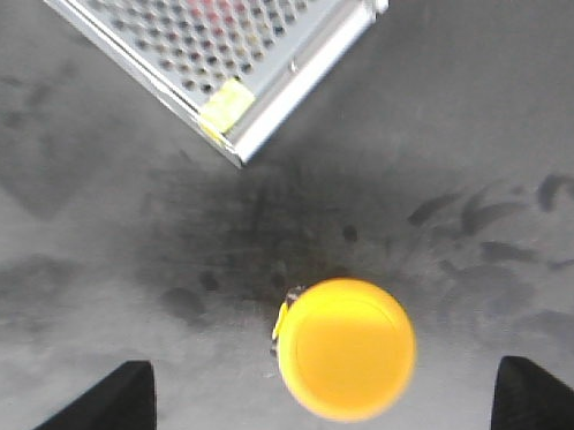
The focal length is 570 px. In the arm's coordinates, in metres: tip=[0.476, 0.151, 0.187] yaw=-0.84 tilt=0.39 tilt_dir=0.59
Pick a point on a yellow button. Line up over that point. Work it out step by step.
Yellow button: at (347, 340)
Spot straight below the gripper: (315, 369)
Offset right in the image ≈ 0.009 m
Offset up in the image ≈ 0.008 m
Image right, in the arm's axes = (cos(yaw), sin(yaw)) = (cos(-0.84), sin(-0.84)) = (0.667, -0.745)
Image up, in the arm's axes = (-sin(yaw), cos(yaw)) = (0.745, 0.667)
Move = offset right × image right + offset up × image up = 0.009 × (0.667, -0.745) + 0.008 × (0.745, 0.667) = (0.012, -0.001) m
Goal = tip + move = (0.476, 0.151) + (0.012, -0.001) = (0.488, 0.150) m
Length of the move = √(0.012² + (-0.001)²) = 0.012 m
Lined up before the move (within 0.02 m)? 0.012 < 0.02, so yes
